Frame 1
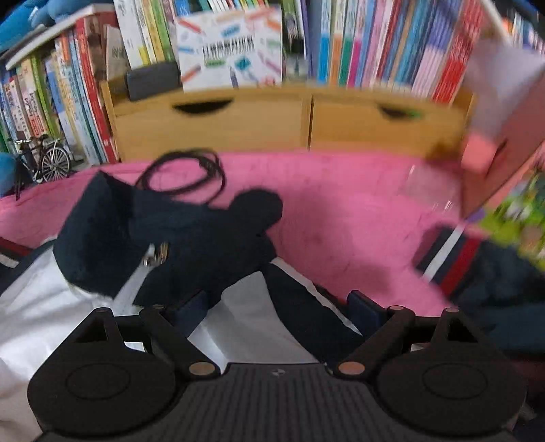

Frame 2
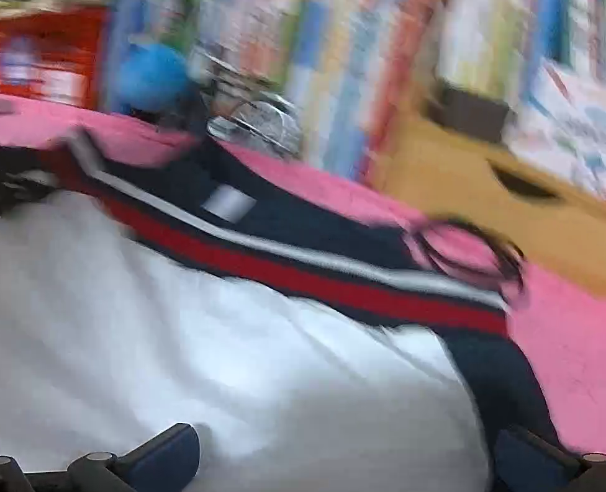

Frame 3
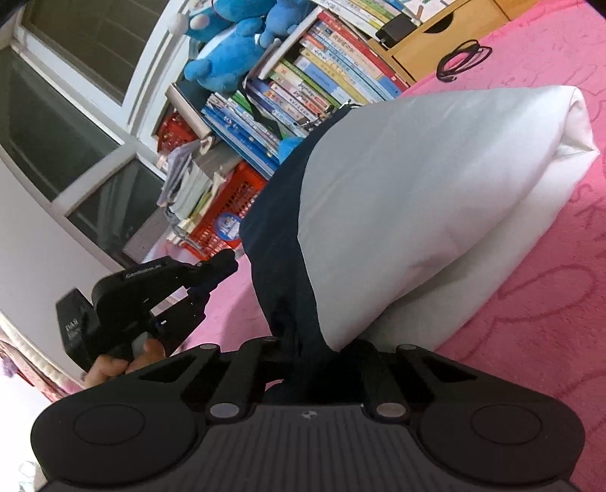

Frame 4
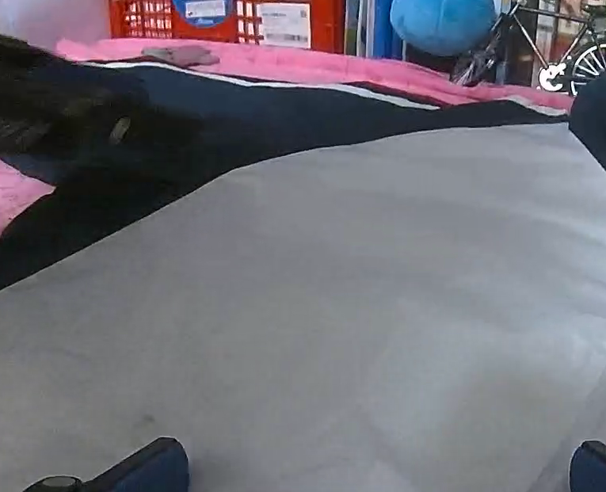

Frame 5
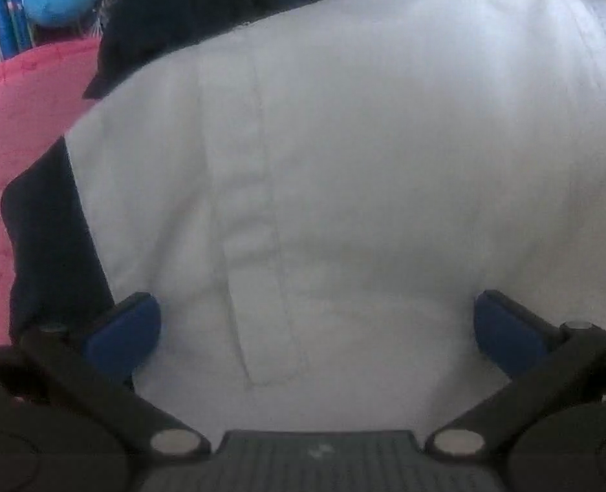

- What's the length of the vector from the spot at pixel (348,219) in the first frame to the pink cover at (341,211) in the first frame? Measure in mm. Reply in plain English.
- The spot at pixel (348,219) in the first frame and the pink cover at (341,211) in the first frame are 12 millimetres apart.
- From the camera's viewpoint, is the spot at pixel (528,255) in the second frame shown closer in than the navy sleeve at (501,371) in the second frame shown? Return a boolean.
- false
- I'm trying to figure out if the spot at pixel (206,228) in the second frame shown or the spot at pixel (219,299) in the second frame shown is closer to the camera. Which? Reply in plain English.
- Checking the spot at pixel (206,228) in the second frame shown against the spot at pixel (219,299) in the second frame shown, the one with less depth is the spot at pixel (219,299) in the second frame shown.
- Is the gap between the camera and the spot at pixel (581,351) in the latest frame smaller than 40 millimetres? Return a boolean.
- false
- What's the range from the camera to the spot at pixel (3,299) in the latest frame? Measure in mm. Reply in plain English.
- The spot at pixel (3,299) in the latest frame lies at roughly 166 millimetres from the camera.
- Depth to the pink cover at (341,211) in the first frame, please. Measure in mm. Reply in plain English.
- The pink cover at (341,211) in the first frame sits 225 millimetres from the camera.
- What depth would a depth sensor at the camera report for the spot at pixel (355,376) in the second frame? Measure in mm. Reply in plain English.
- From where the picture was taken, the spot at pixel (355,376) in the second frame is about 167 millimetres away.
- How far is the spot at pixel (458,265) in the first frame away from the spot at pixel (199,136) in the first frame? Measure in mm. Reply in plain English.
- From the spot at pixel (458,265) in the first frame to the spot at pixel (199,136) in the first frame it is 290 millimetres.
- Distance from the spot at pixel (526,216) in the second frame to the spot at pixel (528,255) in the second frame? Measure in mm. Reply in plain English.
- The actual distance between the spot at pixel (528,255) in the second frame and the spot at pixel (526,216) in the second frame is close to 34 millimetres.
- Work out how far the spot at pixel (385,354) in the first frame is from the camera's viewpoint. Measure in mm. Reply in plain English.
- Along the camera's viewing axis, the spot at pixel (385,354) in the first frame is 60 millimetres out.
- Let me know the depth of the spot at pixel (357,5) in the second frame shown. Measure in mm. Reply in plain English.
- The depth of the spot at pixel (357,5) in the second frame shown is 415 millimetres.
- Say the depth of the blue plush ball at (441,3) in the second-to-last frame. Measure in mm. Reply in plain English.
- The estimated depth of the blue plush ball at (441,3) in the second-to-last frame from the camera is 395 millimetres.
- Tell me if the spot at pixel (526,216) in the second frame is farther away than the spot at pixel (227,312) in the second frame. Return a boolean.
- true
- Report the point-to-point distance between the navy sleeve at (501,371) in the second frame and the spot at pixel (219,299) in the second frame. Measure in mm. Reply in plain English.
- Measured in 3D, the distance from the navy sleeve at (501,371) in the second frame to the spot at pixel (219,299) in the second frame is 127 millimetres.
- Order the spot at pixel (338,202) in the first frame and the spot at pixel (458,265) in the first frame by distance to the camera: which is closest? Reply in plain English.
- Measured from the camera, the closer of the spot at pixel (338,202) in the first frame and the spot at pixel (458,265) in the first frame is the spot at pixel (458,265) in the first frame.
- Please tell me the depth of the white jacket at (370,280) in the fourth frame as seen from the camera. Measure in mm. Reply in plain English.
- The distance between the camera and the white jacket at (370,280) in the fourth frame comes out to 200 millimetres.
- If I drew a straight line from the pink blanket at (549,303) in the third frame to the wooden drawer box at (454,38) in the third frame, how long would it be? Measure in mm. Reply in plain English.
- distance from the pink blanket at (549,303) in the third frame to the wooden drawer box at (454,38) in the third frame is roughly 470 millimetres
